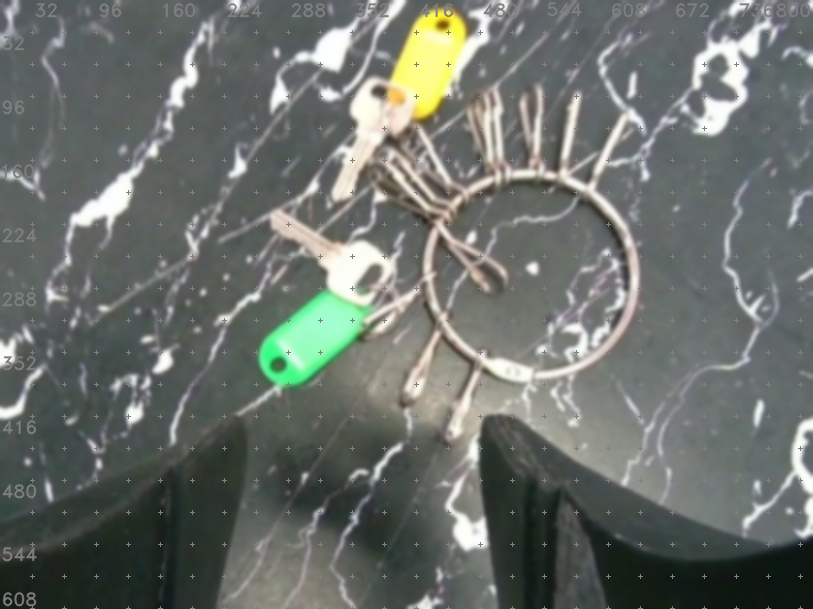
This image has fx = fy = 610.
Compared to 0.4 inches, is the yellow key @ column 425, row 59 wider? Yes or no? yes
